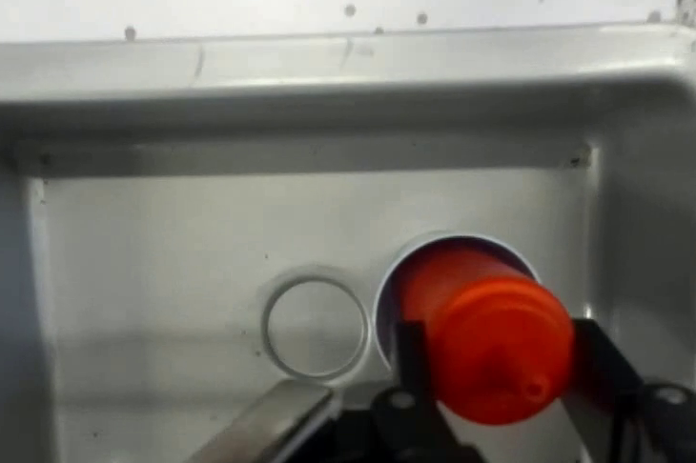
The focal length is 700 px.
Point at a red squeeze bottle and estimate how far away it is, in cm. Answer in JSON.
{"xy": [497, 320], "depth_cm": 15.0}
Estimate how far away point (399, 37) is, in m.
0.18
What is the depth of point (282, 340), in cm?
27.1
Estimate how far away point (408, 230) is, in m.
0.26
